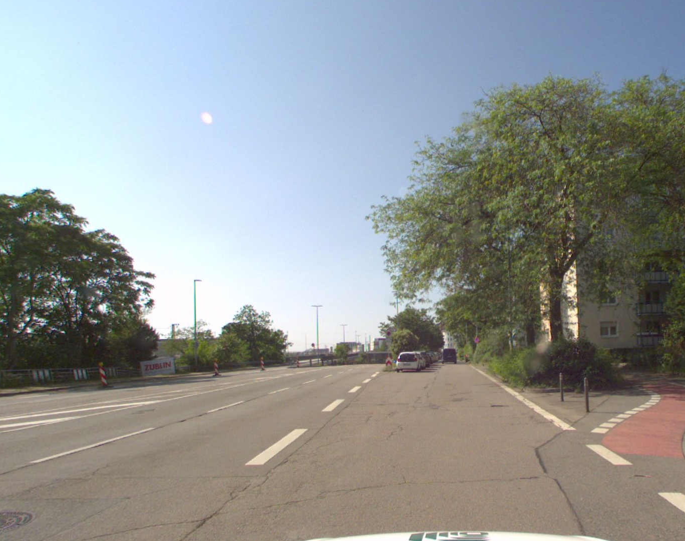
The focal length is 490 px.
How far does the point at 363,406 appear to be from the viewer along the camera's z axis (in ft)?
42.6

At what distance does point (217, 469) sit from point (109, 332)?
46.4 meters

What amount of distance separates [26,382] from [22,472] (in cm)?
3311

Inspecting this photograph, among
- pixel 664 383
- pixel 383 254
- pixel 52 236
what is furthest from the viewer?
pixel 52 236

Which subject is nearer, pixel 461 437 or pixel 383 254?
pixel 461 437

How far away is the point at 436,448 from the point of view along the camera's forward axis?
6881mm

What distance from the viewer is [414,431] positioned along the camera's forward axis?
864cm

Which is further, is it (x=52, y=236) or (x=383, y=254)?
(x=52, y=236)

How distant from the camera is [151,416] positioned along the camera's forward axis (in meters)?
12.6

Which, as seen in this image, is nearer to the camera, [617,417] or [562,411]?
[617,417]

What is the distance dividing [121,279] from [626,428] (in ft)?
145

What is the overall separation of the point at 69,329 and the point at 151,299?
7.15m

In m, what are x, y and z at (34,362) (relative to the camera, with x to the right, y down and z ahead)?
(-21.69, 6.99, 40.17)

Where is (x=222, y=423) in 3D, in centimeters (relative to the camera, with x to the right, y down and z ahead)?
(-242, 321, 1059)

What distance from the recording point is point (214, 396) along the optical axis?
1770cm

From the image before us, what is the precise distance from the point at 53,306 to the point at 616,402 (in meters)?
50.1

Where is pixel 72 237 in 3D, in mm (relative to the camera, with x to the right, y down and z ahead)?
(-18004, -1866, 39178)

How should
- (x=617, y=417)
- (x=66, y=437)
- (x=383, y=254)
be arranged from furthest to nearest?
1. (x=383, y=254)
2. (x=66, y=437)
3. (x=617, y=417)

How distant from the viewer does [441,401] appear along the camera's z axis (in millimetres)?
13775

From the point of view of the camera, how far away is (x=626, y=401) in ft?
38.4

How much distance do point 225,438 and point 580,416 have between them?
7094mm

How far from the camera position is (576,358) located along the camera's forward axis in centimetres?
1648

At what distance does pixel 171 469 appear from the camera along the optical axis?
649 centimetres
